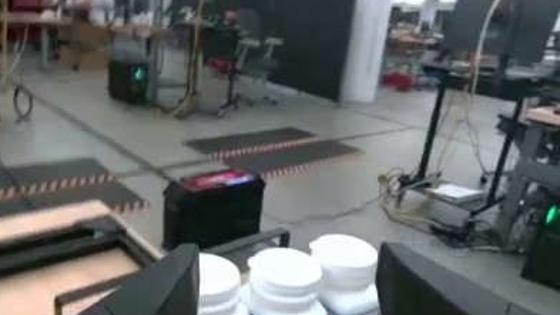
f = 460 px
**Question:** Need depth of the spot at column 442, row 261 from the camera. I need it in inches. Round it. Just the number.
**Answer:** 101

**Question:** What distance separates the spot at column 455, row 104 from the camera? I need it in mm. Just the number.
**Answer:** 4139

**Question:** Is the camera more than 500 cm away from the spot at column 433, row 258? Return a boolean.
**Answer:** False

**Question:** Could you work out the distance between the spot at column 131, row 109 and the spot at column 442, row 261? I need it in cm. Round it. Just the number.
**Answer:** 346

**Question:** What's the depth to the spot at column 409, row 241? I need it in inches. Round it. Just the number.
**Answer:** 106

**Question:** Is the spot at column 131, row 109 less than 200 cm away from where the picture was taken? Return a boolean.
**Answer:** False

